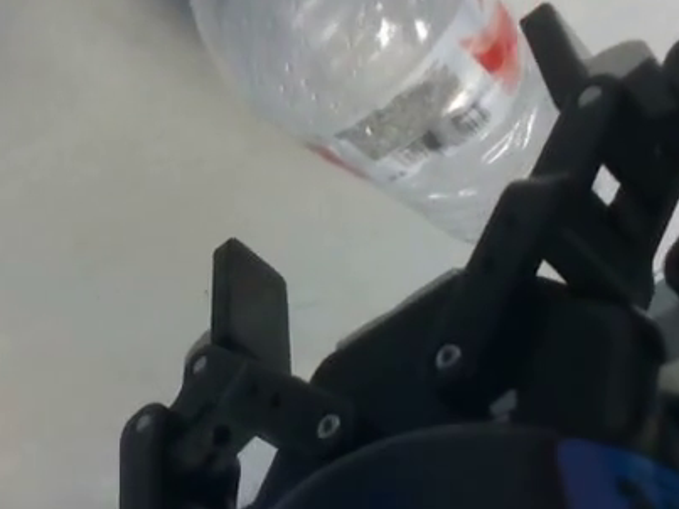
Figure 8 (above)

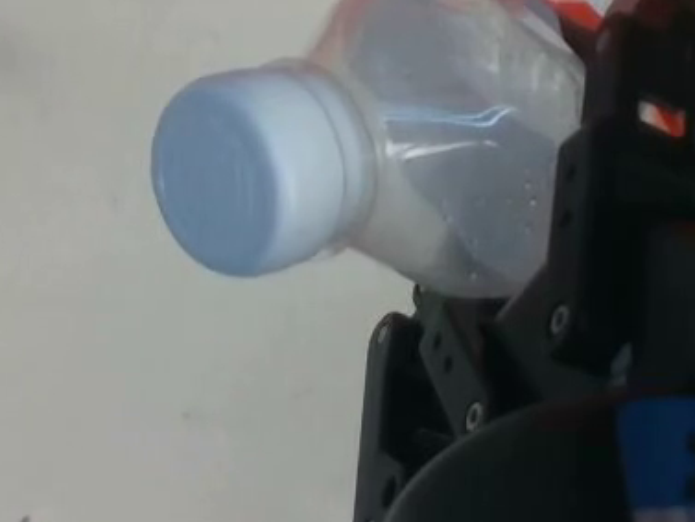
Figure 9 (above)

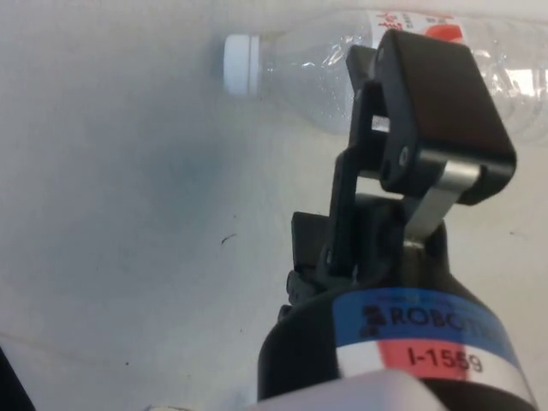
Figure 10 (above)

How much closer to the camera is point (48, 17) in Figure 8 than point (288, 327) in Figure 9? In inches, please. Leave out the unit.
14.5
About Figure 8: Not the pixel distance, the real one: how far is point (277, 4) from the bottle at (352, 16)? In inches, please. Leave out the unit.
0.7
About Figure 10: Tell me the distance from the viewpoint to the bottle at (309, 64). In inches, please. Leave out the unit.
10.5
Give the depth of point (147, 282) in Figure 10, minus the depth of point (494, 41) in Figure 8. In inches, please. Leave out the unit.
7.3
